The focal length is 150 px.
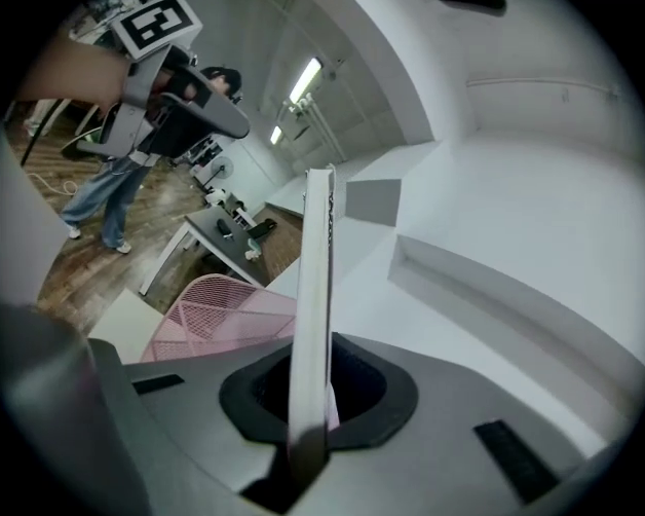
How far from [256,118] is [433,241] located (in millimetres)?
6487

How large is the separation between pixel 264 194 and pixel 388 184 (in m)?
5.800

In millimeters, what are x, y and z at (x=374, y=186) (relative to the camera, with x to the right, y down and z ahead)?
(255, -351, 700)

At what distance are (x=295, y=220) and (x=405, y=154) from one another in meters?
1.682

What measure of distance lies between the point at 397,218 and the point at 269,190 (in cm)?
587.9

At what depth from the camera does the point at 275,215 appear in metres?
3.206

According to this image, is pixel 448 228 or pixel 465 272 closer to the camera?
pixel 465 272

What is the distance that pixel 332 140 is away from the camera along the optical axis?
2.329 meters

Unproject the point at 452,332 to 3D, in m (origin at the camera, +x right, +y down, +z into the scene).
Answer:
(0.431, 0.248, 0.396)

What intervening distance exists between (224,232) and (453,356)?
1.582m

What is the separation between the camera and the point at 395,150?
2.878 feet

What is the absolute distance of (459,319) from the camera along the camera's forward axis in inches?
15.99

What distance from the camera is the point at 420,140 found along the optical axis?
748 mm

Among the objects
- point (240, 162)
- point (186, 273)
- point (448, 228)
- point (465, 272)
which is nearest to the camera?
point (465, 272)

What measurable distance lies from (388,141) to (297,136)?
2.548 metres

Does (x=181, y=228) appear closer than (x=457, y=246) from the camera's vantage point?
No

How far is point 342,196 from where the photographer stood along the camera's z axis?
139.2 centimetres

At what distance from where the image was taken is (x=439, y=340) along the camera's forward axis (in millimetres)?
406

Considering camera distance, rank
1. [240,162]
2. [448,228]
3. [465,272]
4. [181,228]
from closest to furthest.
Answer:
[465,272] < [448,228] < [181,228] < [240,162]

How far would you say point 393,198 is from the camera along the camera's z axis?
0.608 meters

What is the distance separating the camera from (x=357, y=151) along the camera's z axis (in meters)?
2.470

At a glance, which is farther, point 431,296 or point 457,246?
point 431,296

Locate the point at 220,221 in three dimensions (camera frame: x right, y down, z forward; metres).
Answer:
(-0.901, -0.321, 1.203)
